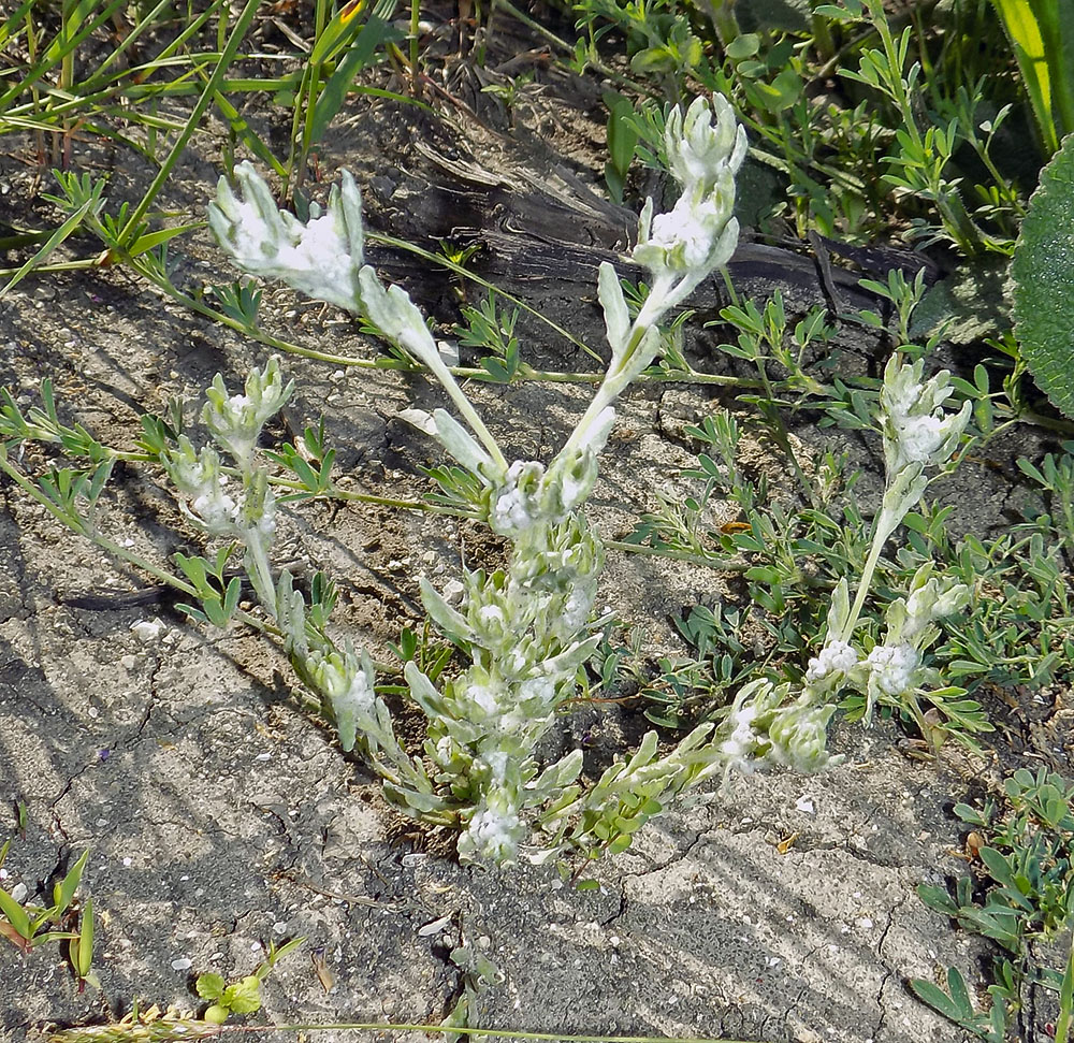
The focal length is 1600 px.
### which one is more distant the green seedling located at column 240, row 988 or the woolly flower cluster located at column 699, row 196
It's the green seedling.

### Looking at the green seedling located at column 240, row 988, how wide is it?
Looks like 0.9 cm.

### Could you estimate how far the green grass blade located at column 71, row 883 is from the camera?
The depth is 25.2 cm.

### What distance is there between the green seedling located at column 240, row 988 and the green grass blade located at column 71, row 883?
I get 3.1 cm.

### what length is the woolly flower cluster located at column 699, row 196
Best guess, 2.3 cm.

### How long is the green seedling located at column 240, row 988 in actual size?
Estimated 2.0 cm.

